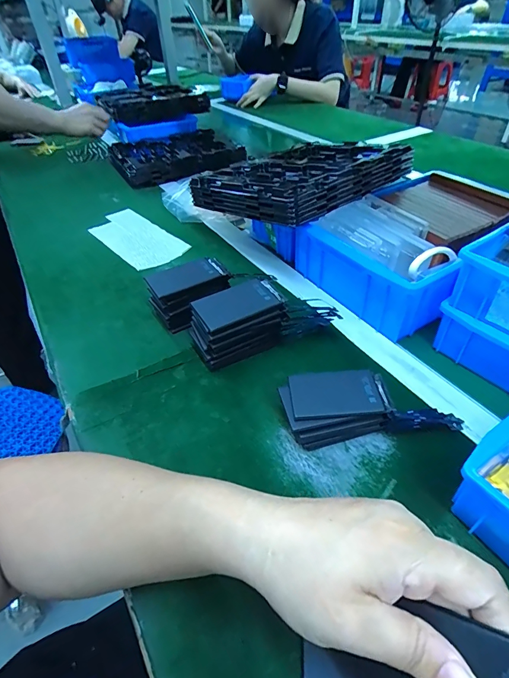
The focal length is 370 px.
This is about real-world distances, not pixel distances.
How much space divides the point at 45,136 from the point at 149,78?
1.206 m

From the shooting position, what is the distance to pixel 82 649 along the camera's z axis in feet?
1.305

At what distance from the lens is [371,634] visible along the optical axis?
0.480ft

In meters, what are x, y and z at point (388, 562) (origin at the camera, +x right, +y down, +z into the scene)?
(0.054, 0.091, 0.149)

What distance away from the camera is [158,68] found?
1.911 metres

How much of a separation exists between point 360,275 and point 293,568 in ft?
1.079

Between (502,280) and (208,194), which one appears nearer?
(502,280)

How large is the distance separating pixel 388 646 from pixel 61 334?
0.436 meters

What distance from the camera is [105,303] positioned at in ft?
1.612

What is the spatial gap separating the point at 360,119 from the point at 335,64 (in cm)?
39.4

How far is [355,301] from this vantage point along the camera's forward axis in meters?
0.447

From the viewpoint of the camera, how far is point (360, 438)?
331mm

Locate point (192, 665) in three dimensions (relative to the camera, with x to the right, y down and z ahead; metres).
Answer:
(-0.037, 0.197, 0.221)

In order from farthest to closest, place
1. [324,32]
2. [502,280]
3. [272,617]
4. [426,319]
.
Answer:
[324,32]
[426,319]
[502,280]
[272,617]

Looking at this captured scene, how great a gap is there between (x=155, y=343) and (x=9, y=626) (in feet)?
2.691

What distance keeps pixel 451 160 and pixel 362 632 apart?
982 millimetres

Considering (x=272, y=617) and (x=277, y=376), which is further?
(x=277, y=376)

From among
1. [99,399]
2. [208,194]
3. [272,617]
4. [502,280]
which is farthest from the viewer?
[208,194]

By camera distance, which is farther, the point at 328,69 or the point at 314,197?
the point at 328,69

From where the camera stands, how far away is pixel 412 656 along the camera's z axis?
0.147 metres

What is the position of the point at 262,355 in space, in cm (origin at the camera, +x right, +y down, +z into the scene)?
(0.9, 1.8, 41.0)

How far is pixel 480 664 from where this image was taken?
0.144 metres

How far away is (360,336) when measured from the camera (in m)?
0.419
